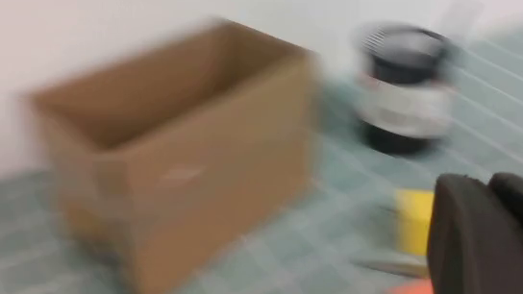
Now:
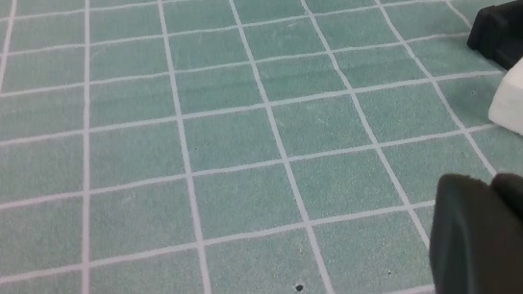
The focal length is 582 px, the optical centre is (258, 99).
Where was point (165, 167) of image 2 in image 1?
out of view
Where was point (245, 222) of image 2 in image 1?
out of view
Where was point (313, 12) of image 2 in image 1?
out of view
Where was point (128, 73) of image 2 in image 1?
out of view
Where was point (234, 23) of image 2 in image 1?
out of view
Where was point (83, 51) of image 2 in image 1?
out of view
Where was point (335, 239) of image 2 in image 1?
out of view
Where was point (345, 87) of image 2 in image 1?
out of view
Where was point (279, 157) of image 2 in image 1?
out of view
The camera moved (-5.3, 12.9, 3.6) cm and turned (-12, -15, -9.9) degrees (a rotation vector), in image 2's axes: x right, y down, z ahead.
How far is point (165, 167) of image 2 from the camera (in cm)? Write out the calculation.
In image 1: out of view, so can't triangulate
Depth ≈ 28.6 cm
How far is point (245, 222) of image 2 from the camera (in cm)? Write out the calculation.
In image 1: out of view, so can't triangulate
Depth ≈ 26.3 cm
